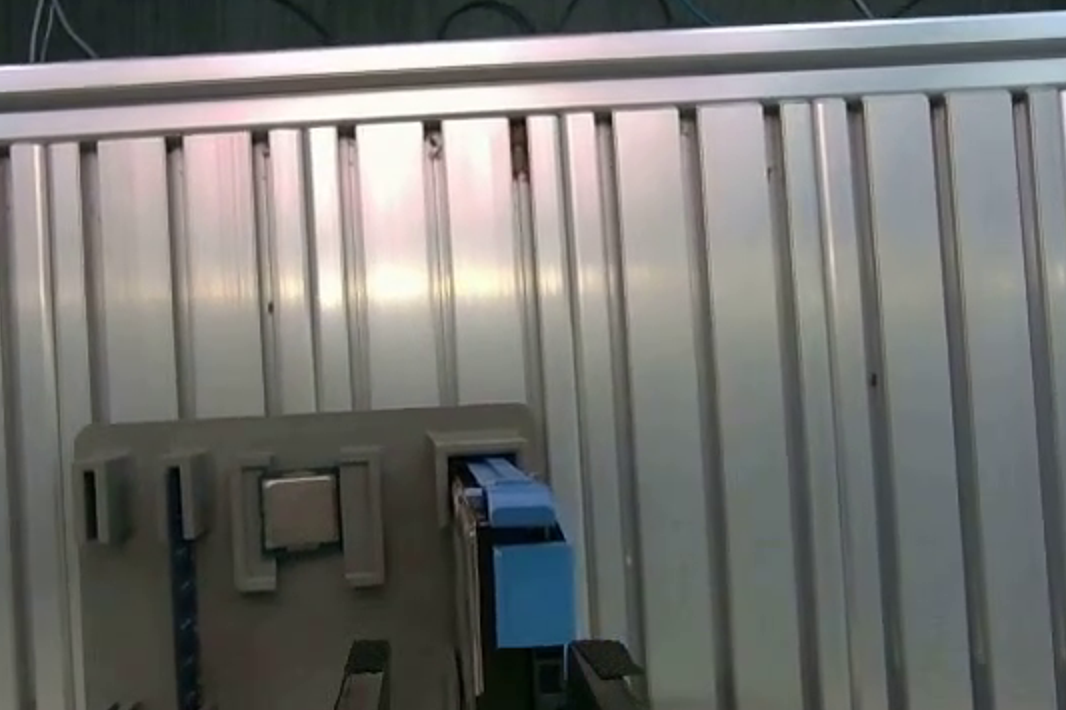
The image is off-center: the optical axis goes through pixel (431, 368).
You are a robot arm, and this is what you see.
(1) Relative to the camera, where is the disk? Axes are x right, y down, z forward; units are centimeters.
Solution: 2.2, 5.0, 20.4
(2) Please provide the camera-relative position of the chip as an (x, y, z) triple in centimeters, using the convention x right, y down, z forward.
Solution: -5.6, 6.2, 34.5
